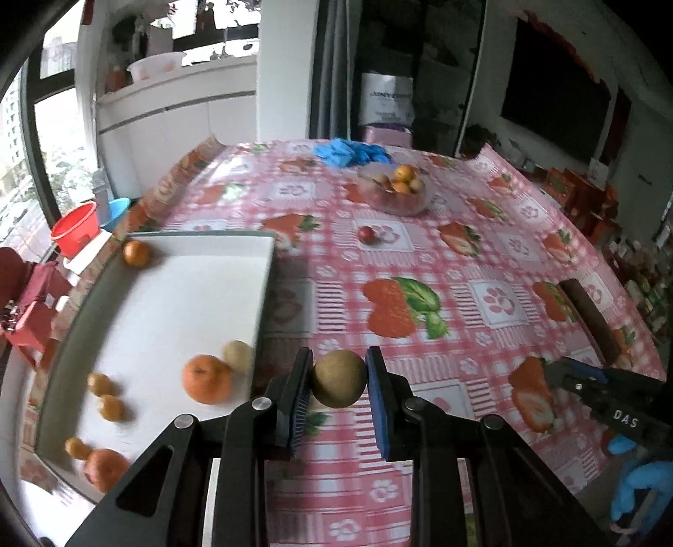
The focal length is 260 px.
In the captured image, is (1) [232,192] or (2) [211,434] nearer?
(2) [211,434]

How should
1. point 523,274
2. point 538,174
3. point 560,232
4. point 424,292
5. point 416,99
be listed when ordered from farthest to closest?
point 538,174, point 416,99, point 560,232, point 523,274, point 424,292

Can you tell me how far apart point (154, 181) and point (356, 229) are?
166.2 centimetres

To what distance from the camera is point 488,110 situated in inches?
59.93

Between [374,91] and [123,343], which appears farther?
[374,91]

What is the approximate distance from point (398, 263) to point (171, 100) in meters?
1.57

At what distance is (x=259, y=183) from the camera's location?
42.7 cm

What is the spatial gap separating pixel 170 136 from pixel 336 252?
5.014ft

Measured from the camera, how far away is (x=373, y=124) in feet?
3.97

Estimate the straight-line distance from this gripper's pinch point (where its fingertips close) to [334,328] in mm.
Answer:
105

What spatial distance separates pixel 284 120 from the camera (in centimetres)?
111.0

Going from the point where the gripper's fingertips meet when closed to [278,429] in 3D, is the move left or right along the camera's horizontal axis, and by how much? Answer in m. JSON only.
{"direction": "left", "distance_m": 0.019}

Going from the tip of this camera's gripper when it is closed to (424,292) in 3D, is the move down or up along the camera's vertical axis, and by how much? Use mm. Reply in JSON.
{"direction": "up", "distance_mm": 30}

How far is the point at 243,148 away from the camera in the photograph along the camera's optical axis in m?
0.57

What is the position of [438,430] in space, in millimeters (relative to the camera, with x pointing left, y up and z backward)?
(-29, -42, -64)

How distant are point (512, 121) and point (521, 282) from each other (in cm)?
231.3

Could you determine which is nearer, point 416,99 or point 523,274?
point 523,274

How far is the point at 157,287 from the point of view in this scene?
9.49 inches

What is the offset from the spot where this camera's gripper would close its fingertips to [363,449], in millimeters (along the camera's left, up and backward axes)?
(-18, -83, -33)

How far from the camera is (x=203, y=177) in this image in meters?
0.45

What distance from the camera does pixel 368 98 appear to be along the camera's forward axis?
1097mm

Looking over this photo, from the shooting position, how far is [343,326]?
0.24m

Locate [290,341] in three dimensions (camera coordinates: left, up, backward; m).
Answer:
(0.043, -0.046, -0.222)

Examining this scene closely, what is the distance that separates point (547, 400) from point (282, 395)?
0.877 ft

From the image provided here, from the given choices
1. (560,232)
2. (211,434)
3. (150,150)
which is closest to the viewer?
(211,434)

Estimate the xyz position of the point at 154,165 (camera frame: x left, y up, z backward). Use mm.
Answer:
(1173, 775, -1199)

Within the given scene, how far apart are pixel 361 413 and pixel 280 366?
0.249 ft
